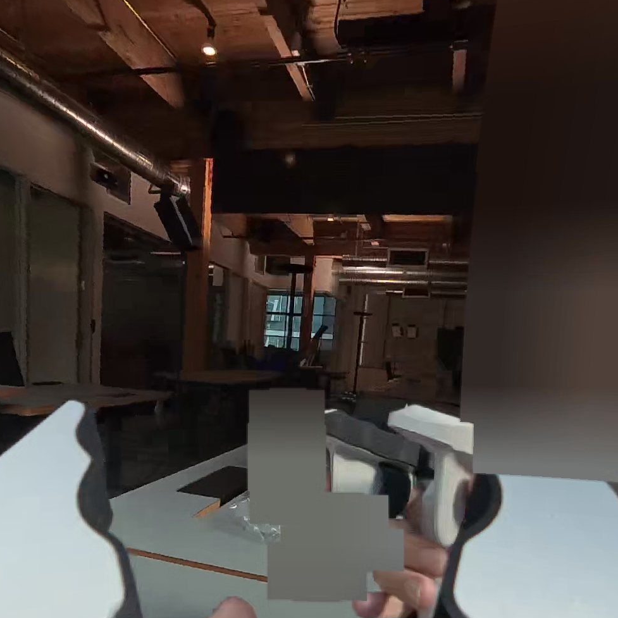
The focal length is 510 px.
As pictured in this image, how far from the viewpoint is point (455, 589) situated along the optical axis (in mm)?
66

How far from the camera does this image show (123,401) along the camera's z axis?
2.679 metres

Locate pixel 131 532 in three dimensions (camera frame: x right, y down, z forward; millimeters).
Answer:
(-253, 323, 659)

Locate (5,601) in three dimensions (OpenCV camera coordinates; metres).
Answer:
(-0.042, 0.041, 0.061)

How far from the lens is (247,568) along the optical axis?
57.1cm

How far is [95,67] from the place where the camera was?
210.15 inches

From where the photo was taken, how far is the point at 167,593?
1.613ft

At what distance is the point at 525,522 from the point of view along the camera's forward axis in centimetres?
8.0

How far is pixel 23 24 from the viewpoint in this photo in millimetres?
4372

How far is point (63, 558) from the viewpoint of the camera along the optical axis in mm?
69

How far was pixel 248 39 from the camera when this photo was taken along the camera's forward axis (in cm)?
474.2
